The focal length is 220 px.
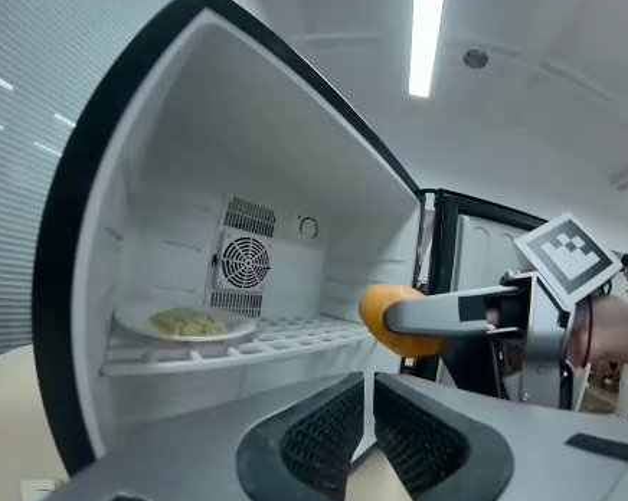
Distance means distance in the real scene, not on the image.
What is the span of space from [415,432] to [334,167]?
28.2cm

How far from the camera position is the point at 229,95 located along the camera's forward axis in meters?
0.174

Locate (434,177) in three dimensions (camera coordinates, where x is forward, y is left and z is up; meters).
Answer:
(2.347, -1.444, 0.933)

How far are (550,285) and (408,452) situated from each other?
0.137 meters

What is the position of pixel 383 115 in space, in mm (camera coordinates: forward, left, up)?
(2633, -875, 1878)

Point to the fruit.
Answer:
(373,304)

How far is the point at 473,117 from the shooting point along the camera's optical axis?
2.157 m

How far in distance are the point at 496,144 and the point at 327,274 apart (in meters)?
3.159

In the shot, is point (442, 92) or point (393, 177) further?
point (442, 92)

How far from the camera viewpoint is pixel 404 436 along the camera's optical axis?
2.67 inches

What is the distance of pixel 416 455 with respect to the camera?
0.191 feet

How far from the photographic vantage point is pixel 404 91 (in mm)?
2207

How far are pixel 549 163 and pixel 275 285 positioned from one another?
12.010 feet

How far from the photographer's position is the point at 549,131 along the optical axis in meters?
1.640

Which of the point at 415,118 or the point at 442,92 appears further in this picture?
the point at 415,118

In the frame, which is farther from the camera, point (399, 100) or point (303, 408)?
point (399, 100)

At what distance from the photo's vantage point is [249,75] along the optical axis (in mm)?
152

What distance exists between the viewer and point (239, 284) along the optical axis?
1.125 feet
